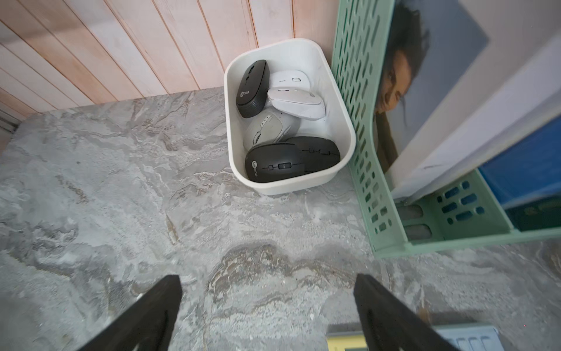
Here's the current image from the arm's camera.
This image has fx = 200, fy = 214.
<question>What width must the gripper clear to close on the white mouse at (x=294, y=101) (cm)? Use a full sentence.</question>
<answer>From the image, the width of the white mouse at (x=294, y=101) is estimated at 4.3 cm.</answer>
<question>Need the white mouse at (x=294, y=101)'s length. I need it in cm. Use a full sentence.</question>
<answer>The real-world length of the white mouse at (x=294, y=101) comes to approximately 9.6 cm.</answer>
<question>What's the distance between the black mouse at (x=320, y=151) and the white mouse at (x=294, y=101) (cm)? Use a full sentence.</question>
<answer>The distance of the black mouse at (x=320, y=151) from the white mouse at (x=294, y=101) is about 8.2 cm.</answer>
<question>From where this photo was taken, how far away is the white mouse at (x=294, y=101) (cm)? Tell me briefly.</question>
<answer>The white mouse at (x=294, y=101) sits 30.1 cm from the camera.</answer>
